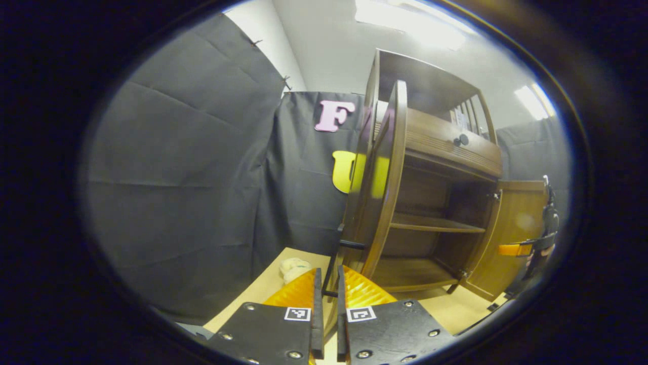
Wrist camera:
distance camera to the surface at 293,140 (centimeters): 131.1
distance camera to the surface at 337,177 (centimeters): 125.1
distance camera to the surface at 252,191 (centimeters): 112.2
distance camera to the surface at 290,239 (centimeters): 114.7
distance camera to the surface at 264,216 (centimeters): 117.2
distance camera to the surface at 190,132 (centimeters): 60.1
